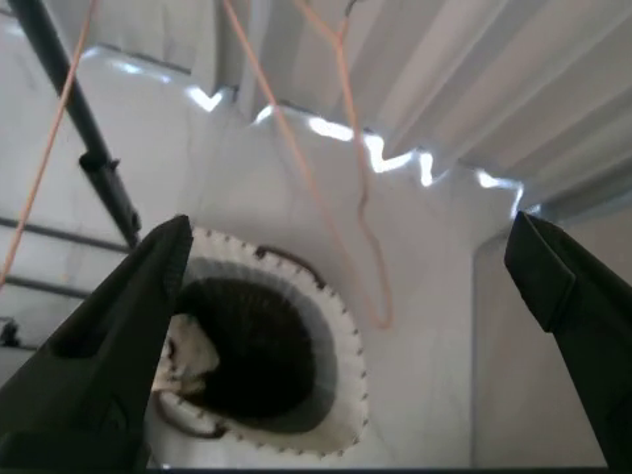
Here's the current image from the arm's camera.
Of the surface at column 415, row 427 and the surface at column 306, row 308, which has the smaller depth? Answer: The surface at column 306, row 308.
what is distance of the surface at column 228, row 279 to the camera Answer: 1.07 m.
How far does the camera sit from the surface at column 327, row 145? Answer: 1.45 m.
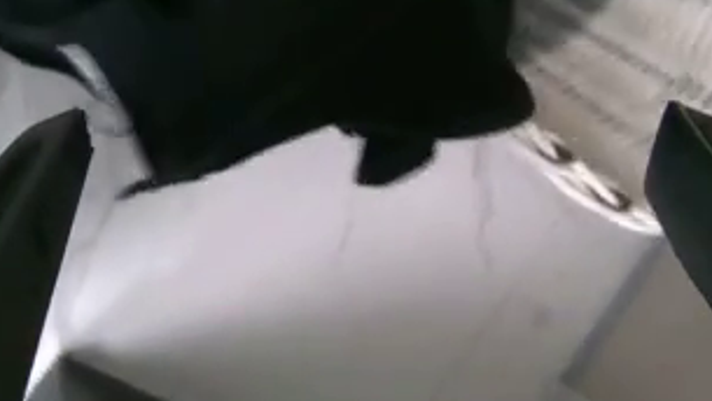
Of the surface at column 274, row 208 and the surface at column 619, row 187, which has the smaller depth? Answer: The surface at column 619, row 187.
what is distance of the surface at column 610, row 262 to the camera Answer: 0.97 m.
How far does the camera sit from the surface at column 661, row 339? Answer: 0.92 m.
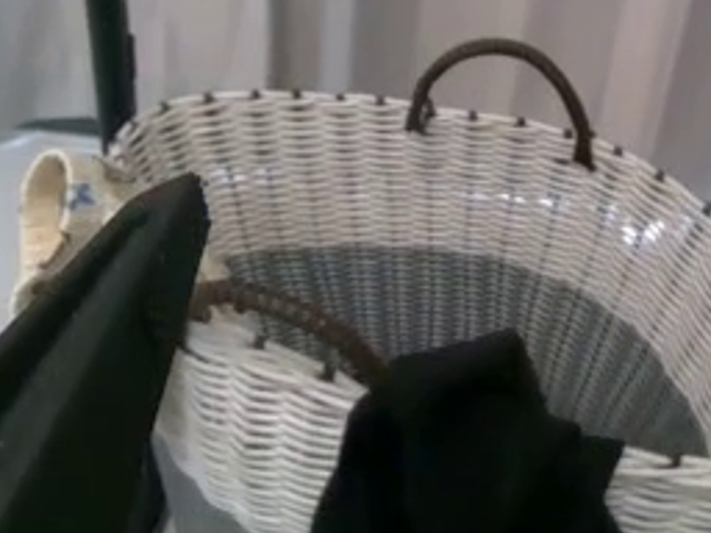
Of the surface at column 484, row 531 and the surface at column 209, row 448, which has the smaller depth? Answer: The surface at column 484, row 531.
what is distance of the surface at column 479, row 201 to the camera Answer: 0.74 m.
How far does the camera sit from the surface at column 673, row 442? Answer: 0.68 m.
